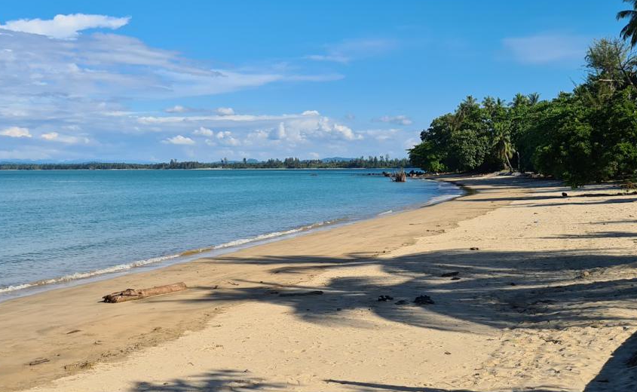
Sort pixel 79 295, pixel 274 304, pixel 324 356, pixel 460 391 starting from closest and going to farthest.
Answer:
1. pixel 460 391
2. pixel 324 356
3. pixel 274 304
4. pixel 79 295

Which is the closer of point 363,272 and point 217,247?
point 363,272

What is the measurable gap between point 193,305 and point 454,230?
15.7m

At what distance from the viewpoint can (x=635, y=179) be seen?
153 ft

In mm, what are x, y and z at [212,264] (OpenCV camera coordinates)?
(-3505, 2268, 20544)

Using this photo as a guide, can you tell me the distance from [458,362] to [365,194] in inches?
2585

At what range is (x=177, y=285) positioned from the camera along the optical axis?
15.8 metres

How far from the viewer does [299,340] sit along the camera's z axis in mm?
10099

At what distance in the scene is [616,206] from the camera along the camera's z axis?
32.2 metres

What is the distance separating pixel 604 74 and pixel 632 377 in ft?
273

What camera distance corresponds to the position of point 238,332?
35.1ft

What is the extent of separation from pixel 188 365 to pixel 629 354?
5678 millimetres

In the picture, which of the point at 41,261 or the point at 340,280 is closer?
the point at 340,280

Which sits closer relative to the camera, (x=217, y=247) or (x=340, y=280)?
(x=340, y=280)

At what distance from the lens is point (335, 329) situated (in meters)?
10.7

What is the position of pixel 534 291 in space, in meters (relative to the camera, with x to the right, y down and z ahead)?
(4.22, 1.88, 13.07)

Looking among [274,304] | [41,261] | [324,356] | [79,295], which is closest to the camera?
[324,356]

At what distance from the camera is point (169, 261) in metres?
22.6

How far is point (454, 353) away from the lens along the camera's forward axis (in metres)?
9.10

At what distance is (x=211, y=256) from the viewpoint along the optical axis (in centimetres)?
2312

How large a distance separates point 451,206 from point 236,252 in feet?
78.5

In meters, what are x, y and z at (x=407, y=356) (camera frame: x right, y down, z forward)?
(1.21, 2.23, 9.00)

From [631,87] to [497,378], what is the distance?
5541 cm
